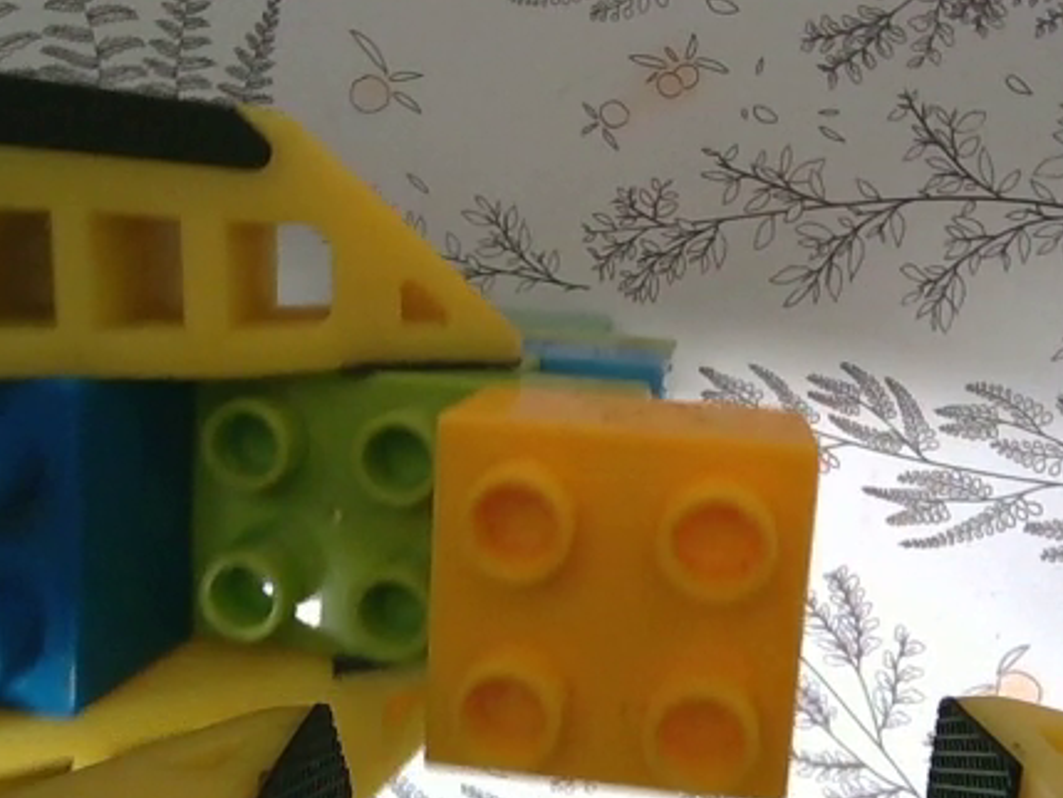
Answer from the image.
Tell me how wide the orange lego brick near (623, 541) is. About 31mm, judging by the image.
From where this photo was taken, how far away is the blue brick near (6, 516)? Roughly 87mm.
